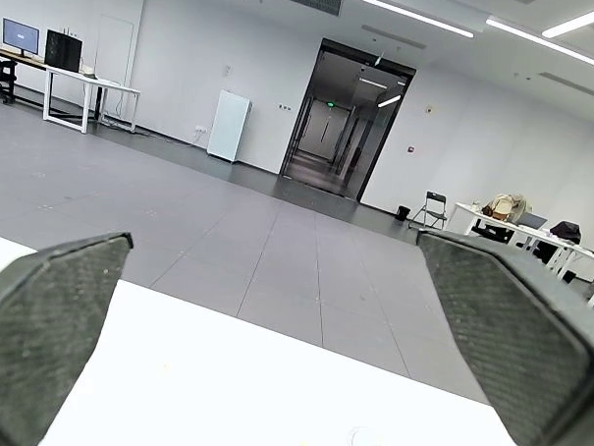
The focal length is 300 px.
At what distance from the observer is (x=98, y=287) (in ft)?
0.268

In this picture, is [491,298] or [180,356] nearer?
[491,298]

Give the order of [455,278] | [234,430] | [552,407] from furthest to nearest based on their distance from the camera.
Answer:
[234,430], [455,278], [552,407]

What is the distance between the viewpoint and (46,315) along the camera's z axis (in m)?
0.062

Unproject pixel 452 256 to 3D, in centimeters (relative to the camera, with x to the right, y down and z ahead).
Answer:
(4.1, 0.9, 7.9)

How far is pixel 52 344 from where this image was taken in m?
0.064

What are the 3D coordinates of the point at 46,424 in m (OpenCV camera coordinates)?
(-0.058, 0.047, 0.065)

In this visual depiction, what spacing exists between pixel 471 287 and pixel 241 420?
30.3 centimetres

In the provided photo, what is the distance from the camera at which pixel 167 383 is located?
0.301m

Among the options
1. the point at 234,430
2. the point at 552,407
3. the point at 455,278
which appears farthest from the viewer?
the point at 234,430

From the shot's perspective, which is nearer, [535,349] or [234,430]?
[535,349]

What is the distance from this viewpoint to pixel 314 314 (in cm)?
162.6

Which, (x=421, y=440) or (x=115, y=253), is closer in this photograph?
(x=115, y=253)

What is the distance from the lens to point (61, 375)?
6.8cm

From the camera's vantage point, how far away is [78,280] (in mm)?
73

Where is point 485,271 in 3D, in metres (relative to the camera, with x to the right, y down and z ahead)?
(0.042, 0.011, 0.068)

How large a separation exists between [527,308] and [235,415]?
0.316 meters

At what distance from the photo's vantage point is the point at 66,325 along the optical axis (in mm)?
69

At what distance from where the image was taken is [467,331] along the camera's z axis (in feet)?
0.244

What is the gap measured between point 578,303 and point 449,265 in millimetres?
28

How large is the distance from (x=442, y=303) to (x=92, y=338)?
99 millimetres

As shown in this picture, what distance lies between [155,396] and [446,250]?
0.317 meters

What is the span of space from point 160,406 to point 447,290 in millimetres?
306
